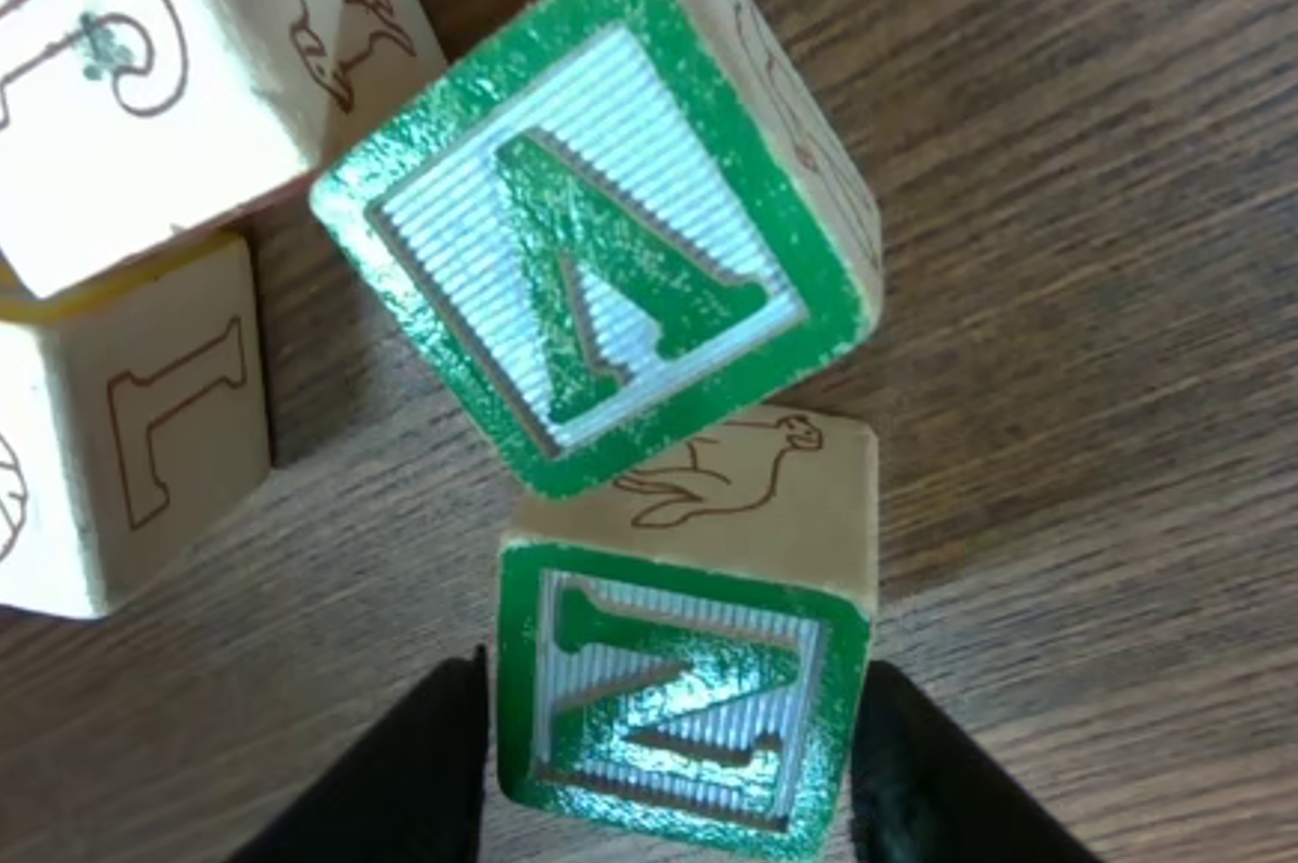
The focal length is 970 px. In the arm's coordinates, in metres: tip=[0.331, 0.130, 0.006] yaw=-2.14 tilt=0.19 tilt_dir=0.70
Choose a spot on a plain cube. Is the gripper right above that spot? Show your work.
Plain cube: at (34, 430)
Spot straight below the gripper: (667, 706)
Error right in the image ≈ -0.052 m
Error up in the image ≈ 0.031 m
Image right, in the arm's axes = (cos(yaw), sin(yaw)) = (cos(-2.14), sin(-2.14)) = (-0.539, -0.842)
Image up, in the arm's axes = (-sin(yaw), cos(yaw)) = (0.842, -0.539)
Move = error right × image right + error up × image up = -0.052 × (-0.539, -0.842) + 0.031 × (0.842, -0.539) = (0.054, 0.027) m
New position = tip + move = (0.331, 0.130) + (0.054, 0.027) = (0.385, 0.157) m
Distance to move = √(0.054² + 0.027²) = 0.060 m
Lined up (within 0.02 m)? 0.060 ≥ 0.02, so no
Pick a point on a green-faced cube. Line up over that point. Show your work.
Green-faced cube: at (689, 581)
Spot straight below the gripper: (667, 706)
Error right in the image ≈ 0.004 m
Error up in the image ≈ 0.023 m
Image right, in the arm's axes = (cos(yaw), sin(yaw)) = (cos(-2.14), sin(-2.14)) = (-0.539, -0.842)
Image up, in the arm's axes = (-sin(yaw), cos(yaw)) = (0.842, -0.539)
Move = error right × image right + error up × image up = 0.004 × (-0.539, -0.842) + 0.023 × (0.842, -0.539) = (0.017, -0.016) m
New position = tip + move = (0.331, 0.130) + (0.017, -0.016) = (0.348, 0.114) m
Distance to move = √(0.017² + (-0.016)²) = 0.023 m
Already lined up (within 0.02 m)? 0.023 ≥ 0.02, so no
